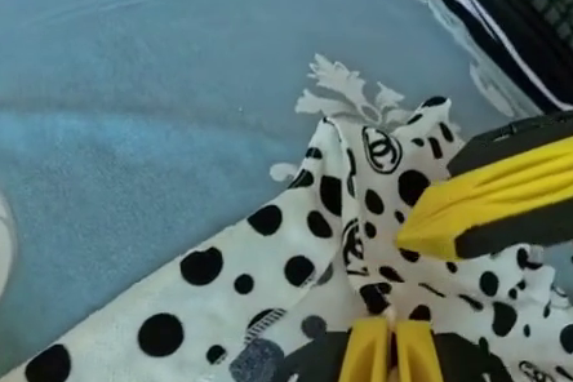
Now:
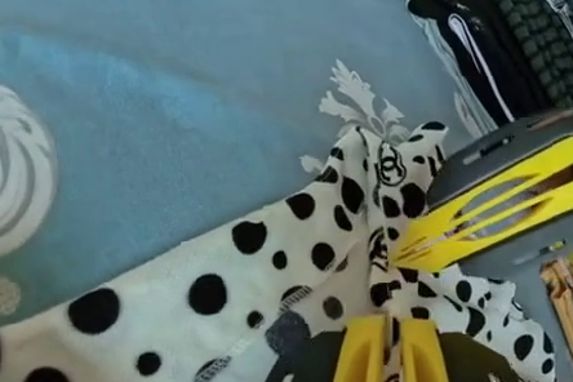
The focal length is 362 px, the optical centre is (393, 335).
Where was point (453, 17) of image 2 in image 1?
out of view
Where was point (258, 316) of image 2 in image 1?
[220, 350]
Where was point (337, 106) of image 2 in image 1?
[317, 102]
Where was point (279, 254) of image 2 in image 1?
[243, 278]
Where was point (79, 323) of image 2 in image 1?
[35, 381]
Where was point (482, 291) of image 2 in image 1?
[512, 280]
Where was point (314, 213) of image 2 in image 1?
[282, 226]
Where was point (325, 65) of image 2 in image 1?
[302, 63]
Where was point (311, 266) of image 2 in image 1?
[285, 284]
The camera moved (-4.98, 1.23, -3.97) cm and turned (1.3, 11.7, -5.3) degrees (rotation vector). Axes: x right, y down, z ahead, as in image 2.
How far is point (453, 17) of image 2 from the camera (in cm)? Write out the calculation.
In image 1: out of view, so can't triangulate
Estimated depth ~ 54.5 cm
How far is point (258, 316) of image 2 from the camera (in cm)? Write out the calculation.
In image 1: (220, 350)
Lens distortion: too large to triangulate
Estimated depth ~ 19.5 cm
